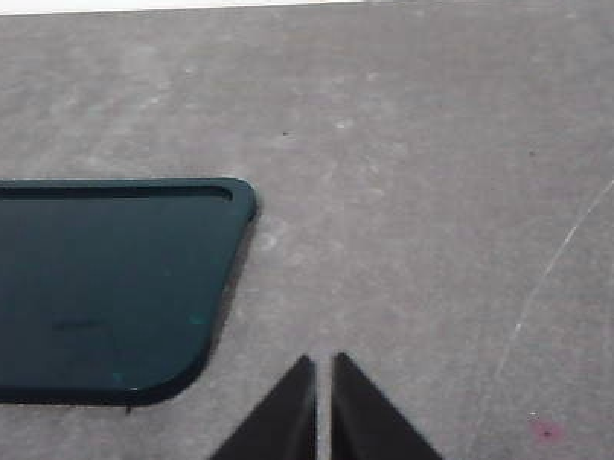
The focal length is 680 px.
how far apart pixel (607, 454) and pixel (300, 421)
Use cm. Just the number.
Answer: 18.3
If you measured straight from pixel (338, 412) to the dark tray at (19, 284) with a ruler, what would you get? Use cm. Just the number.
Answer: 27.9
depth from camera for pixel (364, 9)
Use cm. Just the number.
Answer: 65.5
What's the z-distance of the dark tray at (19, 284) from the camera? Use cm. Just the number.
Answer: 34.0
How far into the scene is pixel (5, 210), counting from the camera? Use cm. Just the number.
Answer: 40.0
Tell me which of pixel (300, 421) and pixel (512, 357) is more distant from the lens.
Answer: pixel (512, 357)
